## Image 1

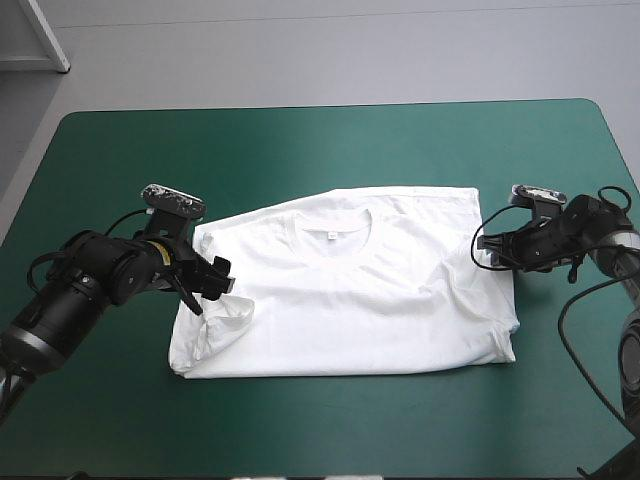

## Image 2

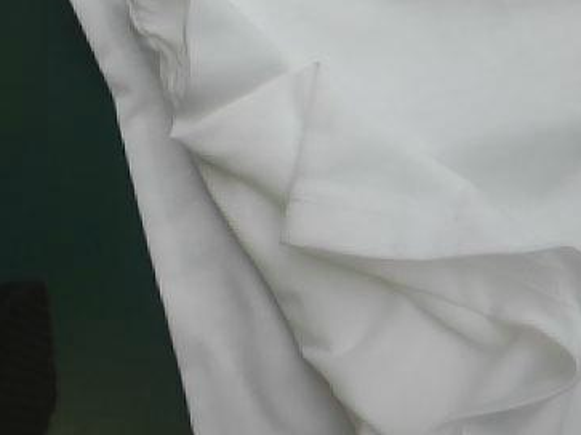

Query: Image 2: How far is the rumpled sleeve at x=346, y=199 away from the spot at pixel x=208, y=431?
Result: Estimated: 3.4 in.
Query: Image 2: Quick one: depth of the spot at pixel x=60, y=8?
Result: Approximately 11.2 in.
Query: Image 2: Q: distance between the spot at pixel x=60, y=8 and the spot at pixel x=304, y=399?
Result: They're about 6.3 in apart.
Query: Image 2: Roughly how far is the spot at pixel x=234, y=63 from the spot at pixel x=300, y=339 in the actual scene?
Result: It comes to 3.6 in.
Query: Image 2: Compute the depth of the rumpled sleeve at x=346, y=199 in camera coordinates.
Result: Roughly 9.9 in from the viewpoint.
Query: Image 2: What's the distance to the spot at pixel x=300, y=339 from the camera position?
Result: Roughly 9.9 in.
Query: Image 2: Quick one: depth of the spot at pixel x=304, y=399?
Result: It's roughly 10.2 in from the lens.
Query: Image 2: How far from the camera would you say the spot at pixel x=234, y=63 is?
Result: Depth: 10.2 in.
